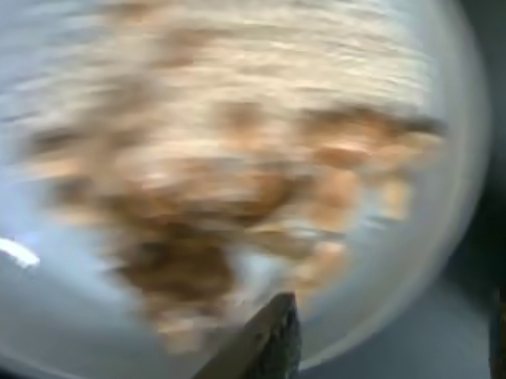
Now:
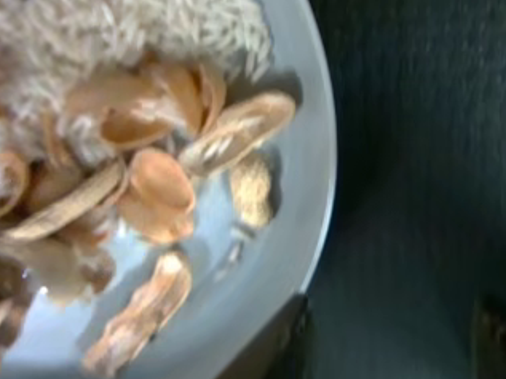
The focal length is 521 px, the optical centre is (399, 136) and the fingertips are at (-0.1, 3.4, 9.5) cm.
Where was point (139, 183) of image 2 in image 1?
[327, 192]
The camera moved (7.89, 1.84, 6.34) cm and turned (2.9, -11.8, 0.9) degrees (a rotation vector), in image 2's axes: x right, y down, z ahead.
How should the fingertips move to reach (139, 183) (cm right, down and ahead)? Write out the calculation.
In image 1: (327, 192)
Lens distortion: small
With the camera's turn undone = (327, 192) rotated by (-2.9, 11.8, -0.9) degrees = (436, 219)
Shift in x = 436 − 139 = 297 px
Pixels from centre = 436 − 399 = 37 px
Depth = (focal length × move right − pixels from centre × move ahead) ÷ shift = (521 × 7.89 − 37 × 6.34) ÷ 297 = (4110.69 − 234.58) ÷ 297 = 3876.11 ÷ 297 = 13.1 cm
Right of the camera = (x − centre x) × depth ÷ focal length = (139 − 399) × 13.1 ÷ 521 = -6.5 cm
Down from the camera = (y − centre y) × depth ÷ focal length = (183 − 136) × 13.1 ÷ 521 = 1.2 cm
Offset = (right, down, depth) − fingertips = (-6.5, 1.2, 13.1) − (-0.1, 3.4, 9.5) = (-6.4, -2.2, 3.6) cm
Would closing now pinch that exact spot? no
